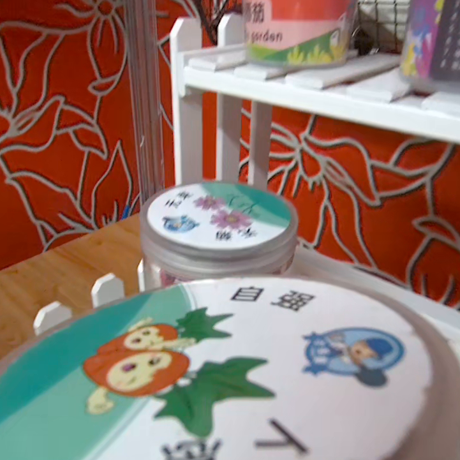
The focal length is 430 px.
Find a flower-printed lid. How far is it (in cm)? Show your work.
Location: (208, 215)
Endpoints: (145, 216), (295, 216)
Size in the image = 295 - 145 = 150 px
Physical size ≈ 7.7 cm
Distance from the camera = focal length × physical size / size in the image = 430 × 7.7 / 150 = 22.1 cm
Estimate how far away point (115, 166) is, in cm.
74.4
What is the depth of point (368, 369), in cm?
7.6
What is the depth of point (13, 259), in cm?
67.2
